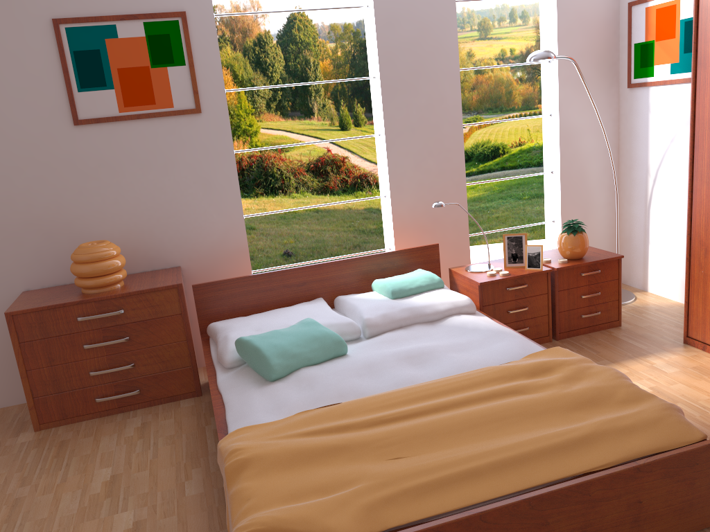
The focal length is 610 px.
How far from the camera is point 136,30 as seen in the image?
3.16 metres

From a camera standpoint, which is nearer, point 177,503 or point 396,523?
point 396,523

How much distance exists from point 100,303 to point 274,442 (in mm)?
1433

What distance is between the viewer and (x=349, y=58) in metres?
5.54

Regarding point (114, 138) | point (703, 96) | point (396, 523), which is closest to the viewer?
point (396, 523)

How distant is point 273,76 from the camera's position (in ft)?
17.8

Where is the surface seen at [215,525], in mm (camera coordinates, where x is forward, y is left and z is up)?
(2173, 494, -918)

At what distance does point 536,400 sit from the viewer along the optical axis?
211 centimetres

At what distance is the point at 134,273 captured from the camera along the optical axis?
3394mm

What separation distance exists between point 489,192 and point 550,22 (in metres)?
2.21

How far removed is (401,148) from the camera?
12.1 ft

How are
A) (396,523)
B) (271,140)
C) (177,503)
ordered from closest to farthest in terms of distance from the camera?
(396,523) < (177,503) < (271,140)

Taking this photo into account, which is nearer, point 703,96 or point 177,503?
point 177,503

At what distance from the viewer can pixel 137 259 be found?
3.39 meters

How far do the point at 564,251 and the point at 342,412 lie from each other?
6.16 feet

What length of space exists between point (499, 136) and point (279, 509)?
4794mm

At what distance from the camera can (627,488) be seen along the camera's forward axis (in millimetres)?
1778

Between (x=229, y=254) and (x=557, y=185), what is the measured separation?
86.7 inches

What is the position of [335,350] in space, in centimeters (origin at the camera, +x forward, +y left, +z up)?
(273, 9, -38)

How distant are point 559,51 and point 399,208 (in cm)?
143

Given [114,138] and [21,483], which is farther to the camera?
[114,138]

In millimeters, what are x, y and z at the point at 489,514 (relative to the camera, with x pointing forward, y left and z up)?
(1651, -362, -667)

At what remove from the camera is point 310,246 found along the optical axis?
19.1 ft
